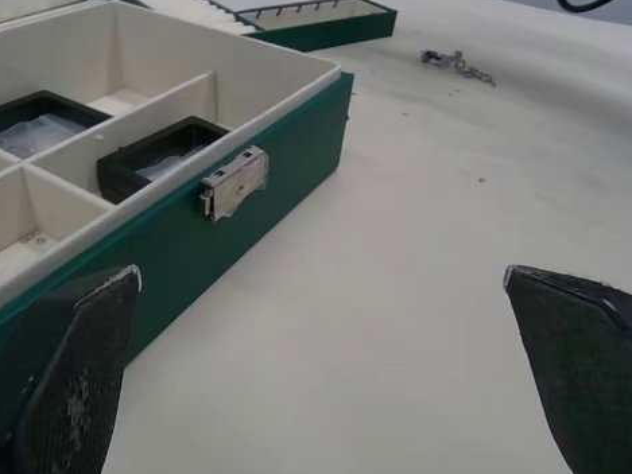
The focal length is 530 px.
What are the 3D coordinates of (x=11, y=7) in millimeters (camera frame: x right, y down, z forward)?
(-179, -136, 297)

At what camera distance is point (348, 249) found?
0.850ft

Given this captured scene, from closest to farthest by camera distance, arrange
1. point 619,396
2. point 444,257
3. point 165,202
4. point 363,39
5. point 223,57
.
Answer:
point 619,396
point 165,202
point 444,257
point 223,57
point 363,39

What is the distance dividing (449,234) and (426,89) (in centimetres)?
19.3

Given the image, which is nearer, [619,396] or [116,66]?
[619,396]

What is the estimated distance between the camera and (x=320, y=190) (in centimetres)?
29.8

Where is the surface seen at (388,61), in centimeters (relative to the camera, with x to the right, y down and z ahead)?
(6.4, -15.6, 47.5)

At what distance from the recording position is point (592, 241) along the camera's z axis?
0.29 meters

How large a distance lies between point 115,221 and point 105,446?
9.1 centimetres

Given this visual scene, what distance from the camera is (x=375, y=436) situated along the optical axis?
18.1cm

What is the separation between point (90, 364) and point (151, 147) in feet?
0.71

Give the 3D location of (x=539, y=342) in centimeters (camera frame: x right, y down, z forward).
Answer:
(3.7, 1.7, 9.1)

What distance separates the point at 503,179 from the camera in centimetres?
33.2

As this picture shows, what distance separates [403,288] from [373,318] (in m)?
0.03

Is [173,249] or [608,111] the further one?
[608,111]

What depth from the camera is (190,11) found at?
0.47m

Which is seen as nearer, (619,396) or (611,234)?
(619,396)

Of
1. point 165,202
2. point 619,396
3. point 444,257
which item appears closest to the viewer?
point 619,396

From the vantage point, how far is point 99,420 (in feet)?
0.25

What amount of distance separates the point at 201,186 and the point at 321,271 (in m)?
0.08

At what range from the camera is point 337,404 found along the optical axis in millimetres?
189

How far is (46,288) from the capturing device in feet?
0.45

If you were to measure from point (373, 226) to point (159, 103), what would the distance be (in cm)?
13.3
